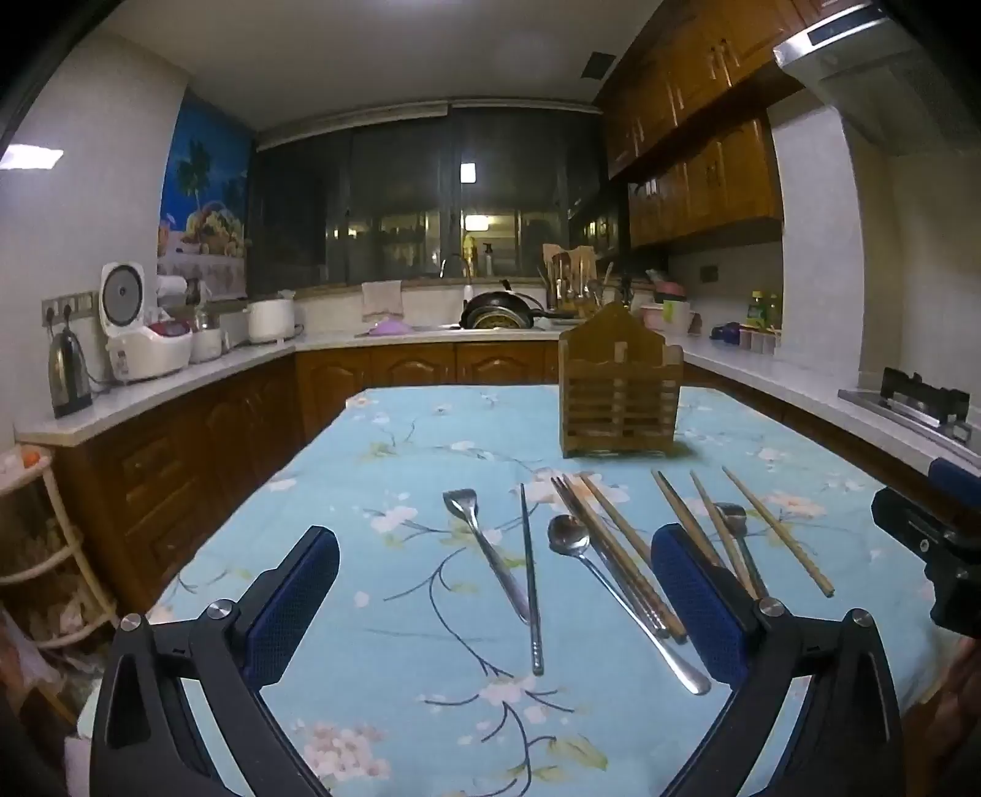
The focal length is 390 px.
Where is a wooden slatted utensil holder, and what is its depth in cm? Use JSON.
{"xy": [618, 372], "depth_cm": 44.3}
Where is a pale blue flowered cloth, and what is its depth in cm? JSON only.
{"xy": [410, 690], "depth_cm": 16.6}
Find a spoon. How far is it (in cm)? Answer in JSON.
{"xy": [567, 537], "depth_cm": 30.6}
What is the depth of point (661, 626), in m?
0.203
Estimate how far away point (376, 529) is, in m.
0.316
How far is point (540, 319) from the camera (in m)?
1.764
